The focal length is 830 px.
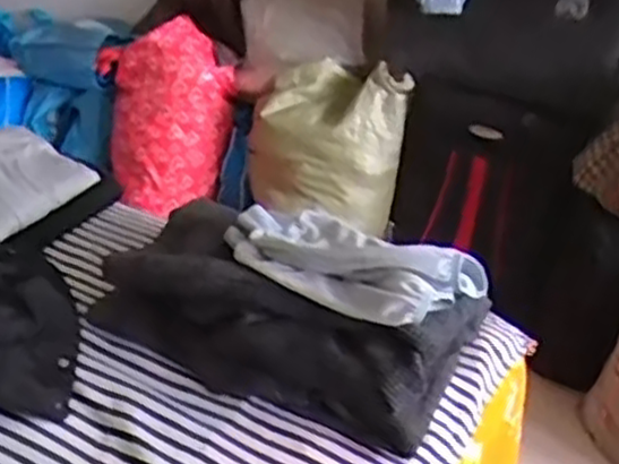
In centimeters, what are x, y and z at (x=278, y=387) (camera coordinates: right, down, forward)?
(-3.2, 16.0, 84.8)

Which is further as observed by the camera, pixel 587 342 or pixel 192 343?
pixel 587 342

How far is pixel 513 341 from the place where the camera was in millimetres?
1031

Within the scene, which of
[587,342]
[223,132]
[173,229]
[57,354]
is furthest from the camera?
[223,132]

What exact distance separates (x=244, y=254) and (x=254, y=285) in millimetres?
44

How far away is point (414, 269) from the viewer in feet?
2.619

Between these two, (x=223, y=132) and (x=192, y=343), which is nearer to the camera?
(x=192, y=343)

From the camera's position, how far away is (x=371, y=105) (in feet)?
5.550

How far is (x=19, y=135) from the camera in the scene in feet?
3.899

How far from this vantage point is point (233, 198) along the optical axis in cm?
195.6

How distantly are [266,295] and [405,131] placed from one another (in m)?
0.991

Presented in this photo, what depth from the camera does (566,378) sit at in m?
1.783

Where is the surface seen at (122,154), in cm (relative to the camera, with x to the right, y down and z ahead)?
(-45.7, -19.0, 202.5)

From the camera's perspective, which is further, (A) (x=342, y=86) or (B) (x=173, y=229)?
(A) (x=342, y=86)

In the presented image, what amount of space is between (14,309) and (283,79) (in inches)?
40.07

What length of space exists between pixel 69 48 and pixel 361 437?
153.3 cm

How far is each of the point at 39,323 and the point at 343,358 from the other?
34.1 cm

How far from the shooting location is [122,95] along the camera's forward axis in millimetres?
1924

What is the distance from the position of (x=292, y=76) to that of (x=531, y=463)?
2.994ft

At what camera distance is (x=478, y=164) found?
171.8 cm

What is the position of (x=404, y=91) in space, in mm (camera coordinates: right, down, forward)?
(195, -289, 1711)

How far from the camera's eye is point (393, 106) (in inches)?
67.45

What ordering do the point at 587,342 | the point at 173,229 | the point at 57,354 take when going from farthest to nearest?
the point at 587,342 > the point at 173,229 > the point at 57,354
